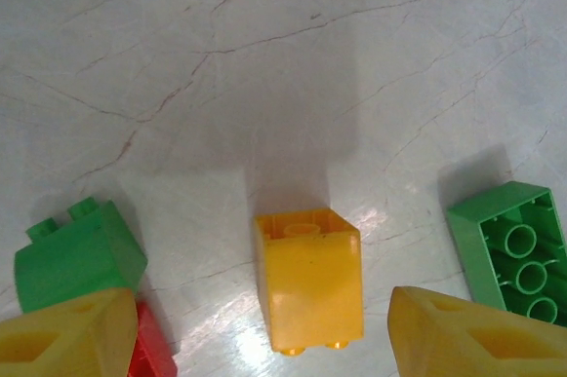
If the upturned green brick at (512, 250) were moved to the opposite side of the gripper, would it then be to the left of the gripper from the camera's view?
yes
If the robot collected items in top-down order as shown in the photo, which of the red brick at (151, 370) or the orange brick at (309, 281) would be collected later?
the red brick
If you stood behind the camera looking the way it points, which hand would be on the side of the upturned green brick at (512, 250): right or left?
right
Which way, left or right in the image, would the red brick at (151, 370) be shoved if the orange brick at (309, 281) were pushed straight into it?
left
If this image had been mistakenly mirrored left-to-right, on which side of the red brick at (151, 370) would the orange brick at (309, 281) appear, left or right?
left
